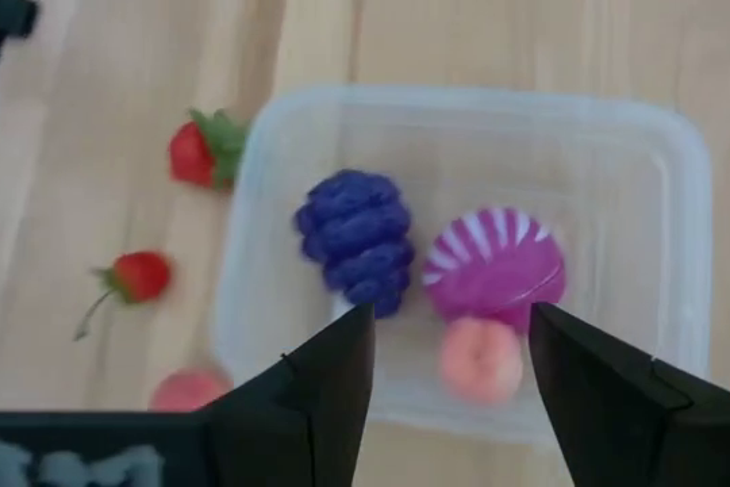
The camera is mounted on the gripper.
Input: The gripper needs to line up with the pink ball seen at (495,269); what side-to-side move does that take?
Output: 0.8 in to the right.
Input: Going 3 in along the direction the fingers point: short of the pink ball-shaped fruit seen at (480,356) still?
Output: No.
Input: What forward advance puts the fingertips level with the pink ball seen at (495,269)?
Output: Roughly 1.9 in.
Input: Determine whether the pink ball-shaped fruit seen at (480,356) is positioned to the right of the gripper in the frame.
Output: Yes.
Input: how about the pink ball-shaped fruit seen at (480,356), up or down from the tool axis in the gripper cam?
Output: Down.
